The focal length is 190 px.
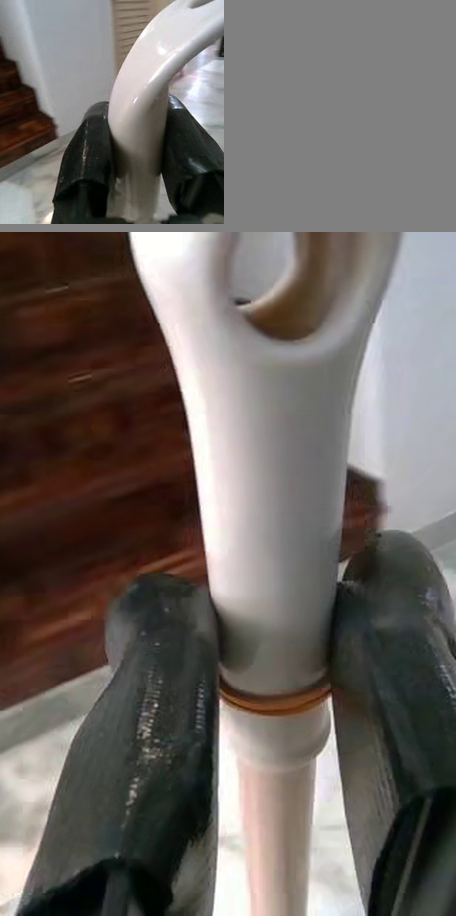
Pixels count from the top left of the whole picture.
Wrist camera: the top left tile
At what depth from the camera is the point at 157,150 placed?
0.221 ft

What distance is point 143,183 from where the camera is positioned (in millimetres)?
75

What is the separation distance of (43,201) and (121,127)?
104.8 centimetres

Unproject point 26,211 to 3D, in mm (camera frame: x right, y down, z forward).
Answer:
(-412, 479, 918)

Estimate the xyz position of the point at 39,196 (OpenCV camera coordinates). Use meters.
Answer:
(-0.367, 0.429, 0.967)

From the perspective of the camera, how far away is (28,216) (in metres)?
0.90

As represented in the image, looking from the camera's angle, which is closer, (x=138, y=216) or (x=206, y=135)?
(x=206, y=135)

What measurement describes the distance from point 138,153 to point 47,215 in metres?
1.01

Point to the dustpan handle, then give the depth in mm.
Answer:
(146, 103), 56 mm

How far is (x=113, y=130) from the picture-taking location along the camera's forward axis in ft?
0.21

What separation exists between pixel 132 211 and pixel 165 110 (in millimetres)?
54

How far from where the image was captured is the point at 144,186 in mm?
77

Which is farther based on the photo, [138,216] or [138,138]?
[138,216]

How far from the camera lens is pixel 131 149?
0.07m

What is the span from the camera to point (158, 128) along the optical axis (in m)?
0.06

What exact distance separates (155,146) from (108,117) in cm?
1.9

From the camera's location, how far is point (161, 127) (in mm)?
62
